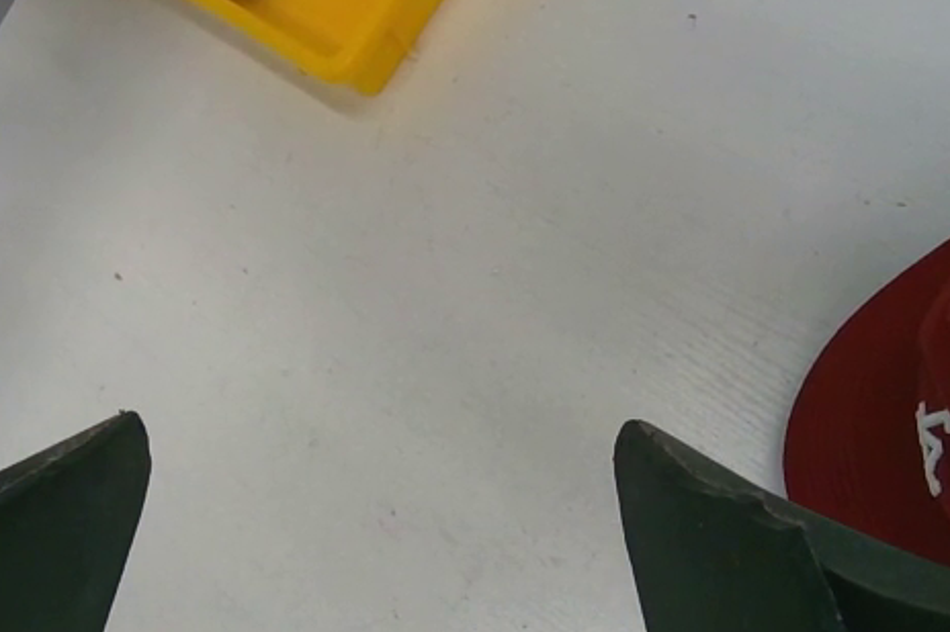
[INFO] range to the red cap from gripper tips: 20.7 cm
